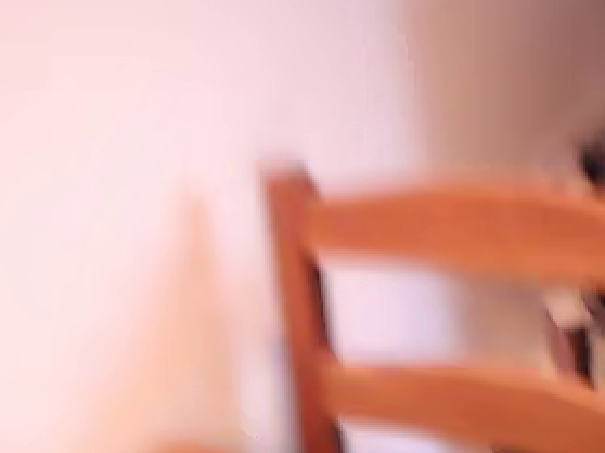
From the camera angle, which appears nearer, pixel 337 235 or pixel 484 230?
pixel 484 230

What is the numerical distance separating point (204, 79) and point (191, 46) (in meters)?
0.023

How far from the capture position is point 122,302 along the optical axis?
2.142ft

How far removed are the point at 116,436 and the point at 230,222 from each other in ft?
0.567

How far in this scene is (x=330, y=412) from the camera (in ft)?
2.226

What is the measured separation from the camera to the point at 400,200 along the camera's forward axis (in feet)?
1.950

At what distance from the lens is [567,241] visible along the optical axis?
52.8cm

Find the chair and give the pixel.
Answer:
(528, 367)

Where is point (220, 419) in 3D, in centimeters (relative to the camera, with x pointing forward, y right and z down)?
(72.6, -6.2, 14.4)

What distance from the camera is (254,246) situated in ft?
2.407

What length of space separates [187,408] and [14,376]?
0.144m

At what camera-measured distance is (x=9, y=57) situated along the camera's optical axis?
579 millimetres

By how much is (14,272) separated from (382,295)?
0.983 ft

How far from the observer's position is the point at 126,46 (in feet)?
2.086

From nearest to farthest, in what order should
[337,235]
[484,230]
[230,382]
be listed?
[484,230] < [337,235] < [230,382]

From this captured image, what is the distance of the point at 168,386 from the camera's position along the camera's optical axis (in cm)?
68.8

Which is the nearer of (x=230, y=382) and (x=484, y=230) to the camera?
(x=484, y=230)

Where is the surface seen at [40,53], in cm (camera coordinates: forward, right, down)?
(59.2, -15.2, -10.0)
